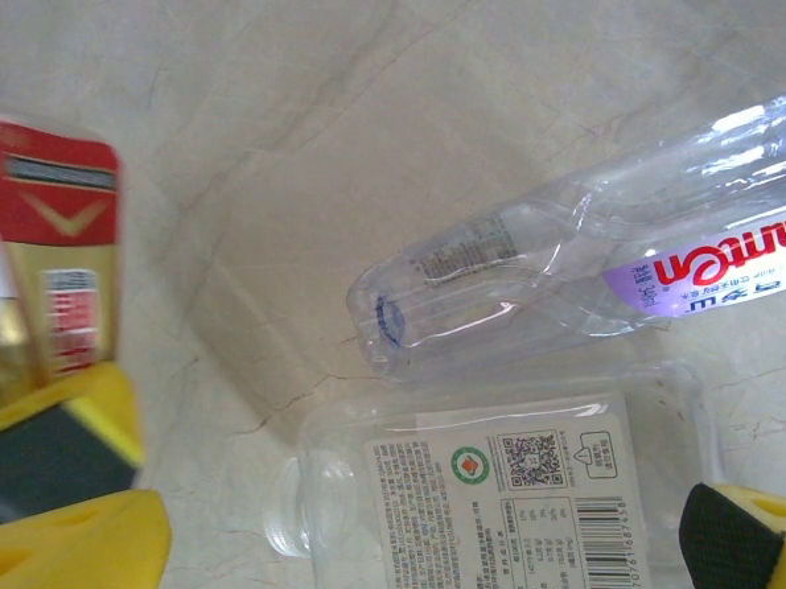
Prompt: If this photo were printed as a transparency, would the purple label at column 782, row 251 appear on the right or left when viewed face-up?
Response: right

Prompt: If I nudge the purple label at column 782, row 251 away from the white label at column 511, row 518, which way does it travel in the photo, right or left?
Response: right

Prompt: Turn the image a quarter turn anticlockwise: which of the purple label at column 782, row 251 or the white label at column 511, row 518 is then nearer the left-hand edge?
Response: the purple label

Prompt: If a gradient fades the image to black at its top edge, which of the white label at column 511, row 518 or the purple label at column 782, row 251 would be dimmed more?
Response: the purple label

